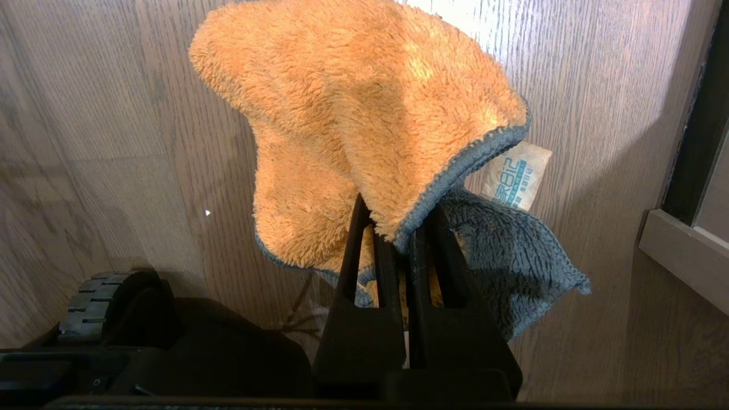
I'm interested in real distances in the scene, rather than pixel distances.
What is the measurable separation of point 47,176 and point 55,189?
0.020 metres

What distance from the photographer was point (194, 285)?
533 millimetres

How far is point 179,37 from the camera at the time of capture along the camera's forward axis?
39.5 centimetres

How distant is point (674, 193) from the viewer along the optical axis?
0.442m

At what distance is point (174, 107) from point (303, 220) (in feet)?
1.229

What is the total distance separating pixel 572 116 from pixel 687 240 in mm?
196

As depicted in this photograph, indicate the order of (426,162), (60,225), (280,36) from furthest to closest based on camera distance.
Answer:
(60,225), (280,36), (426,162)

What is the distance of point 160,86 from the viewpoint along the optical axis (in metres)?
0.420

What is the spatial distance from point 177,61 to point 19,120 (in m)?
0.224

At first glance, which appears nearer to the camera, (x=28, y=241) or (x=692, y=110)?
(x=692, y=110)

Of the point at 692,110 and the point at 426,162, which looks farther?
the point at 692,110

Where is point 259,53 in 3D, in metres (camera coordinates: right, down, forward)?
(-0.037, -0.054, 0.127)

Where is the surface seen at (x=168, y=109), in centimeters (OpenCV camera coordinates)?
(-23.4, -11.7, 43.0)

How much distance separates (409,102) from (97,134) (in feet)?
1.592

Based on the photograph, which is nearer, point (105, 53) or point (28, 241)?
point (105, 53)

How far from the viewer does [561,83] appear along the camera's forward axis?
0.400 m

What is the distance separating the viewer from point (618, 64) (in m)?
0.390

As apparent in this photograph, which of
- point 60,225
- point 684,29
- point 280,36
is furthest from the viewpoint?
point 60,225

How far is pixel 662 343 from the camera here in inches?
21.42

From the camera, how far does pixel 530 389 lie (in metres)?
0.603

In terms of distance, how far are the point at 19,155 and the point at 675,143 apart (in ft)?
2.643

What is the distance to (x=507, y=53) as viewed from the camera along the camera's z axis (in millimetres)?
389

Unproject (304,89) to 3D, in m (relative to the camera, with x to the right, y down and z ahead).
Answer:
(-0.021, -0.040, 0.122)
